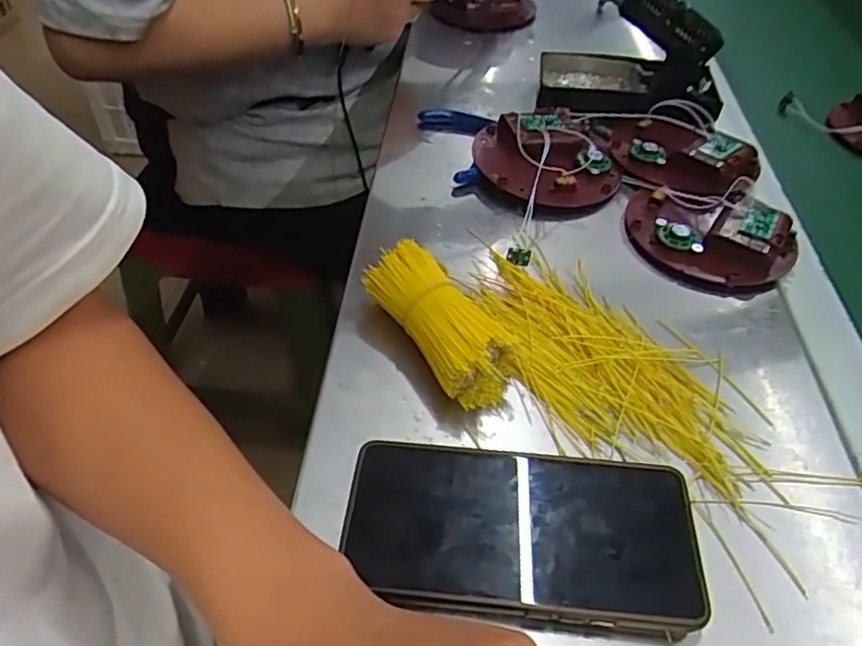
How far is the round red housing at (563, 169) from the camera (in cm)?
50.7
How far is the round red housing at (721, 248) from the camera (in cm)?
44.7
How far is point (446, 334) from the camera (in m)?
0.352
